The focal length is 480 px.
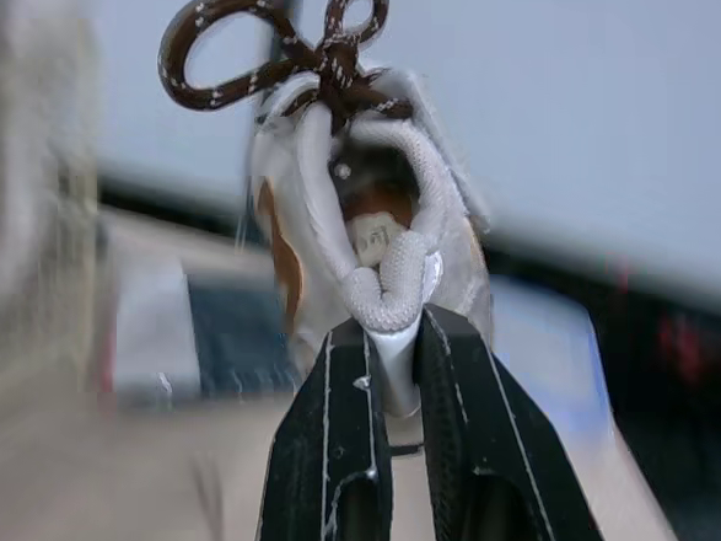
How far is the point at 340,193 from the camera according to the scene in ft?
0.409

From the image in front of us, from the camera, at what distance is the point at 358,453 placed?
0.060 meters

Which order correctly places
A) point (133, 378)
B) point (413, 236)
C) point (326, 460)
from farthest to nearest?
point (133, 378), point (413, 236), point (326, 460)

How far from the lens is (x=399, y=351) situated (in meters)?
0.088

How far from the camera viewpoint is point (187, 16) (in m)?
0.116

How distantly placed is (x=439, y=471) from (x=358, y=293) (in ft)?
0.110

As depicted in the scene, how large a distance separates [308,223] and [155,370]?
261 mm

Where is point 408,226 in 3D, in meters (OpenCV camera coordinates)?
(0.012, -0.011, 0.121)

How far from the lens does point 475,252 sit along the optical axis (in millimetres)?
128

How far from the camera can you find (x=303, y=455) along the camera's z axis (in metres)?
0.061

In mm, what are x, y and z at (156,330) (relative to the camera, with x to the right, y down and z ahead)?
(-157, 46, 365)

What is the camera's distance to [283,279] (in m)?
0.127

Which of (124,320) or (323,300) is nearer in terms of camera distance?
(323,300)

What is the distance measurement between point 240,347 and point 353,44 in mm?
283

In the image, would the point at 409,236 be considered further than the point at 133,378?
No

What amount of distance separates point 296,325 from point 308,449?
0.062m

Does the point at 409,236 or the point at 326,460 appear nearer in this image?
the point at 326,460

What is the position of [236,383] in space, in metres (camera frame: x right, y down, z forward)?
(-0.088, 0.079, 0.335)

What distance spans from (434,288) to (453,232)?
1.9cm

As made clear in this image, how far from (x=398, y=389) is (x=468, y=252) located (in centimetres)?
4.4

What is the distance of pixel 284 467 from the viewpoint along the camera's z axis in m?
0.061

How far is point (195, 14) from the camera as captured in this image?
115 mm

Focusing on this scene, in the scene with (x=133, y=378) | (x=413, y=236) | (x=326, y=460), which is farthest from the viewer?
(x=133, y=378)
